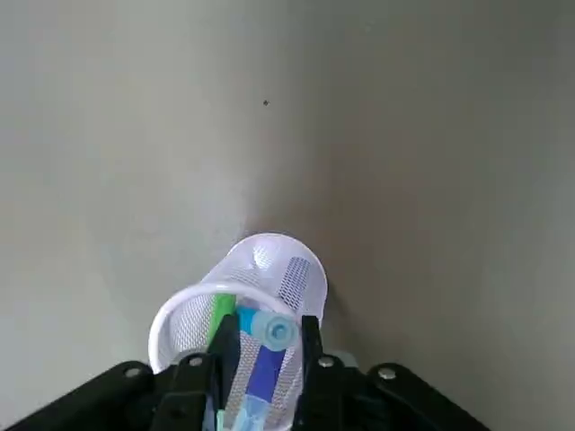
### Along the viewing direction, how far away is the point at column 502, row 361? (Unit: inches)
That's 9.8 in.

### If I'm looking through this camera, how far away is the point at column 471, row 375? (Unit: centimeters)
Around 25.6 cm.

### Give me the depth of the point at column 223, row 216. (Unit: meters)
Its depth is about 0.257 m.

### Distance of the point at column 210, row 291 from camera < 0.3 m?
Yes.

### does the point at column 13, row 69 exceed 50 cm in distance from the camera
No.

